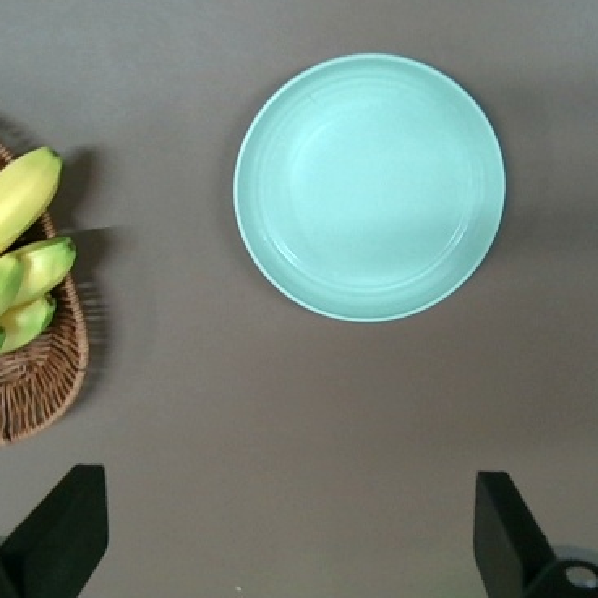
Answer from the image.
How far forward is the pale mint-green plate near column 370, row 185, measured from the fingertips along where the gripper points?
Close to 32.7 centimeters.
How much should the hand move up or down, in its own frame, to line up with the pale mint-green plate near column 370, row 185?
The gripper should go 9.8 centimeters up.
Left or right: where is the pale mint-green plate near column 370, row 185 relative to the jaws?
For the pale mint-green plate near column 370, row 185, it's right.
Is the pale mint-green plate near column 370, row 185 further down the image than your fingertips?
No.
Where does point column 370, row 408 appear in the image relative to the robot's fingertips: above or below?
Point column 370, row 408 appears above the robot's fingertips in the image.
